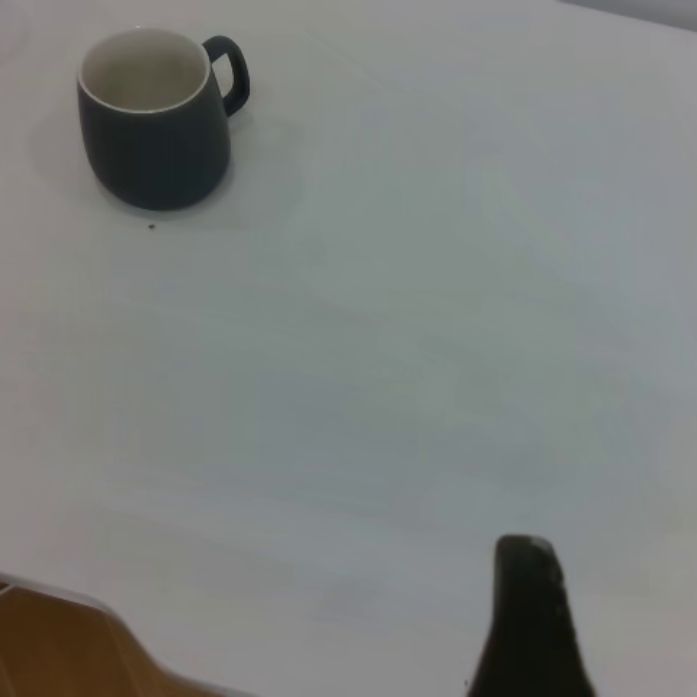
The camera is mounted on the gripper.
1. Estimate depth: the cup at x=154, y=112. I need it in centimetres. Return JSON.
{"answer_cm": 53.0}
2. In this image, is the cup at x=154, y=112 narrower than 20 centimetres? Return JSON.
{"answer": true}
